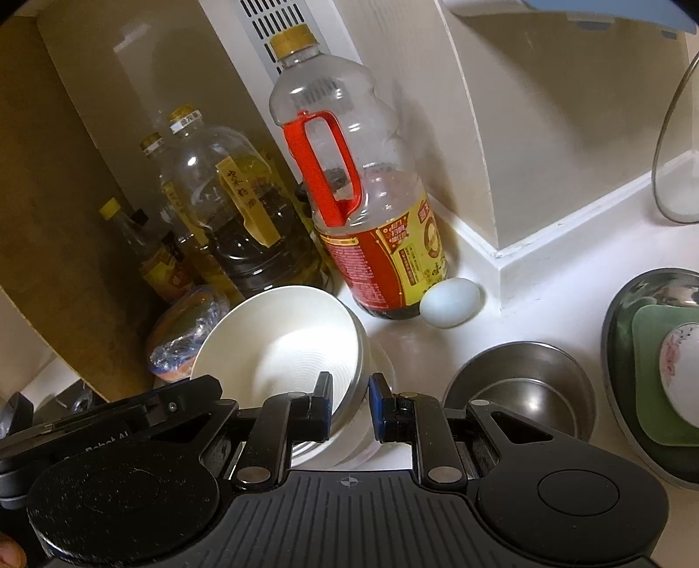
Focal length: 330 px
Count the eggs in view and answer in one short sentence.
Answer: There is one egg.
For this image, determine the depth of the egg at pixel (450, 302). Reply in plain English.
Answer: The range from the camera to the egg at pixel (450, 302) is 291 mm.
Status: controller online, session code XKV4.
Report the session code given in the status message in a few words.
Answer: Session code XKV4
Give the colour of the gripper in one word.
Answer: Black
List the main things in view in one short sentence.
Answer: There are several bottles, a white bowl, an egg, a steel bowl, a green dish in a round metal tray, and a gripper on a counter.
The steel tray at pixel (621, 306) closer than 100 mm to the lens?
Answer: no
Estimate depth: the steel bowl at pixel (524, 393). Reply in plain English.
Answer: The camera sees the steel bowl at pixel (524, 393) at a depth of 232 mm.
